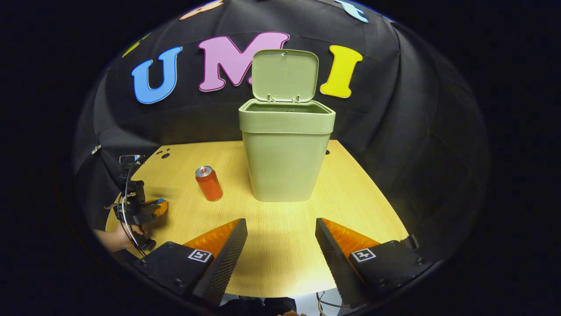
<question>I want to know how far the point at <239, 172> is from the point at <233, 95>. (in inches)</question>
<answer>13.8 in</answer>
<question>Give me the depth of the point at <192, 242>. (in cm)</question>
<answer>8.3 cm</answer>
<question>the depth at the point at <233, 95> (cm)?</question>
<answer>48.9 cm</answer>
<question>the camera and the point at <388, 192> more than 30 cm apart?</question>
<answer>yes</answer>
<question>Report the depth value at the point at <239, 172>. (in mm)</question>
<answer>511 mm</answer>
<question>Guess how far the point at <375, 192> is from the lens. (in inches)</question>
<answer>16.8 in</answer>
